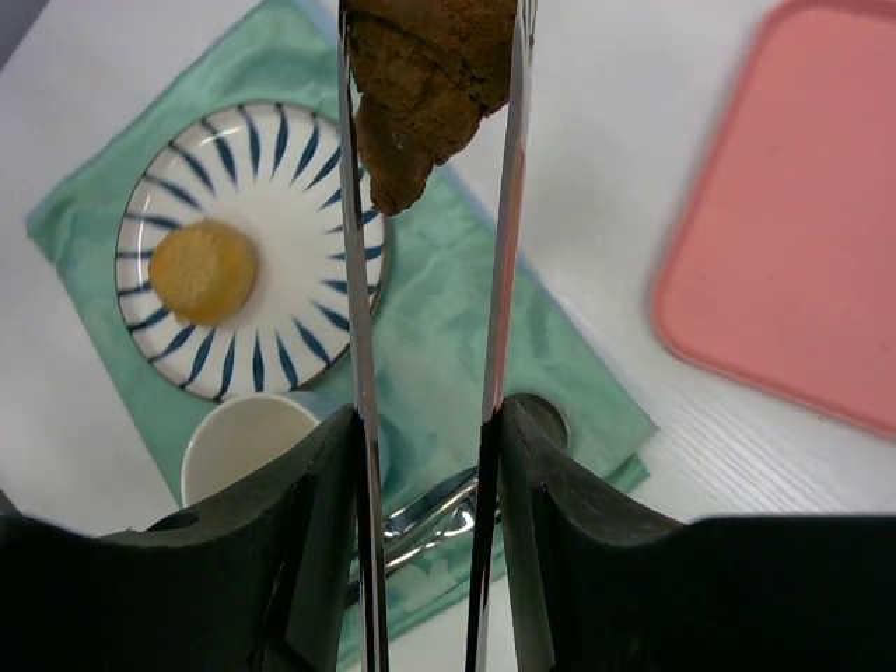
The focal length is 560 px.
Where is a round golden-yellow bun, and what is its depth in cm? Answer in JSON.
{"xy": [203, 265], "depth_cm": 33.6}
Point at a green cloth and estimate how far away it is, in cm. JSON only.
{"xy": [275, 56], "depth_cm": 37.2}
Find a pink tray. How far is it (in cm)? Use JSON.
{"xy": [776, 297], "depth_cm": 29.9}
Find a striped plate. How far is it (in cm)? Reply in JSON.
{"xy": [254, 167], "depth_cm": 37.7}
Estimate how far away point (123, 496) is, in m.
0.39
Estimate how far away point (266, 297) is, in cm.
36.6
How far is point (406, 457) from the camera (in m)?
0.34
